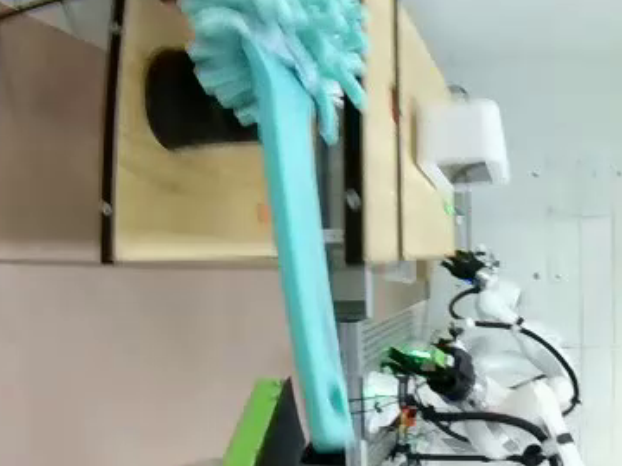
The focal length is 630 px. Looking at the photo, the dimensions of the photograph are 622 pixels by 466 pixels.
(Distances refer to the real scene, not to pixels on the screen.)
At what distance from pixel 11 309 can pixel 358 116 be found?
0.369 m

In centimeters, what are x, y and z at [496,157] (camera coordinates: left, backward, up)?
(-15.0, -48.8, 6.1)

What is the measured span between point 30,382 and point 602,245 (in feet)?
11.318

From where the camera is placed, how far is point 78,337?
0.612 m

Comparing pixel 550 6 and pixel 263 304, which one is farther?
pixel 550 6

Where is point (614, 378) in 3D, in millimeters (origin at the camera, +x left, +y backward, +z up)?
(-1775, -3340, -885)

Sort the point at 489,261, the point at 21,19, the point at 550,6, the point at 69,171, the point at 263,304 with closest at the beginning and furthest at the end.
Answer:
1. the point at 21,19
2. the point at 69,171
3. the point at 263,304
4. the point at 489,261
5. the point at 550,6

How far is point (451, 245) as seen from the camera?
0.704m

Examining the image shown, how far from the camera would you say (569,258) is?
3460 millimetres

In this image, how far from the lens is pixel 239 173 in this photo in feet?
2.000

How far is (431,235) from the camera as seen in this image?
0.584 meters

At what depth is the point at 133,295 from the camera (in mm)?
708

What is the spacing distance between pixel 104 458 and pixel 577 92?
3.484 metres

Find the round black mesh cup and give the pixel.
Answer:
(173,106)

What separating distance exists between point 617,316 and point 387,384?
189.1 centimetres

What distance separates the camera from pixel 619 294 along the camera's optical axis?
3337 millimetres

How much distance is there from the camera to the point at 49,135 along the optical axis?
575 millimetres

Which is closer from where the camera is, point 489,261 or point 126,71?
point 126,71
